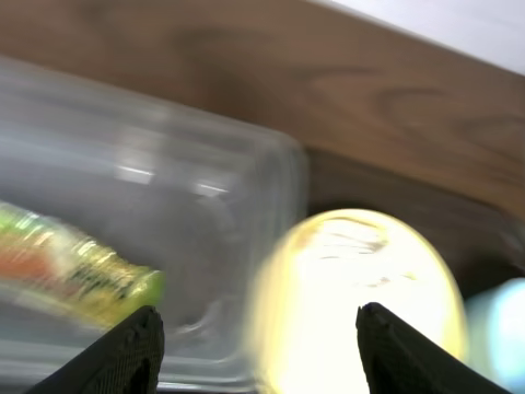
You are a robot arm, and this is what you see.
- sideways move to the green-yellow wrapper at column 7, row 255: left: 15.8 centimetres
- fingertip plane to the green-yellow wrapper: 11.3 centimetres
